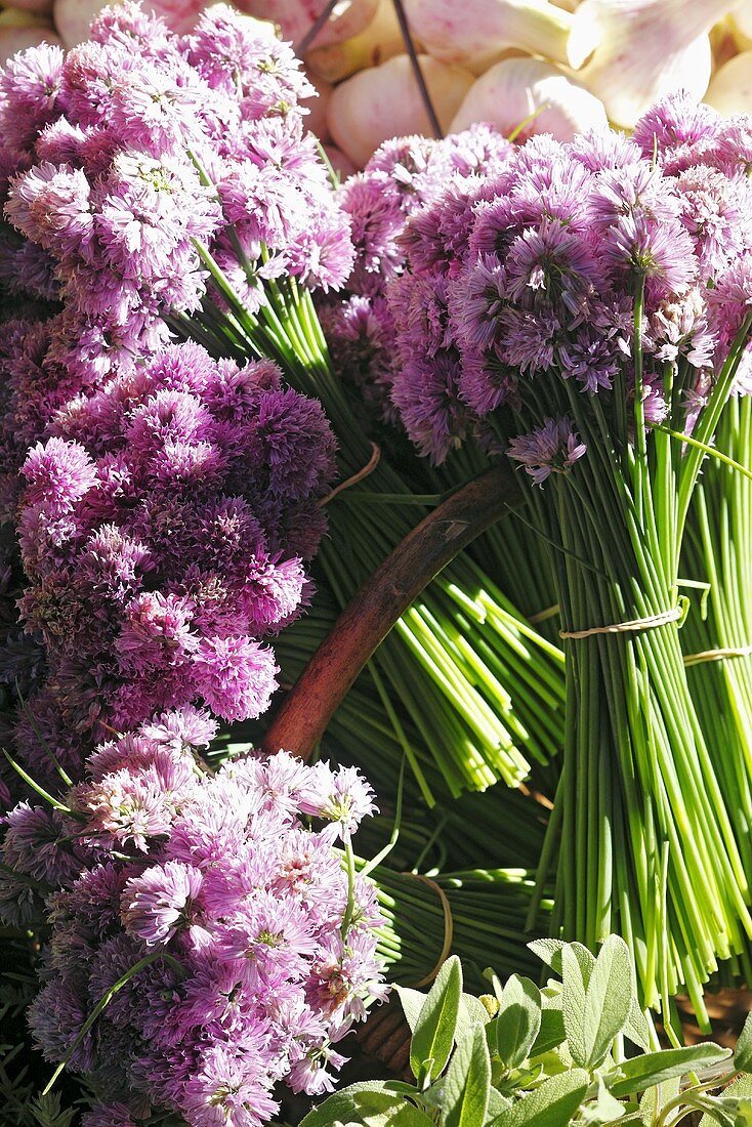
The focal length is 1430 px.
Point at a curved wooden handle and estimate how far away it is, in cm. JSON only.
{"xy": [387, 607], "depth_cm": 51.8}
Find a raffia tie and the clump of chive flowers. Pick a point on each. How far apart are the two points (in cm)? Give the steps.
Raffia tie: pixel (629, 624), depth ≈ 49.6 cm
Clump of chive flowers: pixel (165, 545), depth ≈ 48.0 cm
Difference in the image plane ≈ 16.1 cm
Depth difference = 49.6 - 48.0 = 1.6 cm
Straight-line distance = √(difference in the image plane² + depth difference²) = √(16.1² + 1.6²) = 16.2 cm
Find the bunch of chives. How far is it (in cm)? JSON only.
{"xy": [455, 617], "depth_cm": 54.5}
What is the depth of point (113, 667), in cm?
47.7
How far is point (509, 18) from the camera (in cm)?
70.1
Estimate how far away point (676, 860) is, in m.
0.498
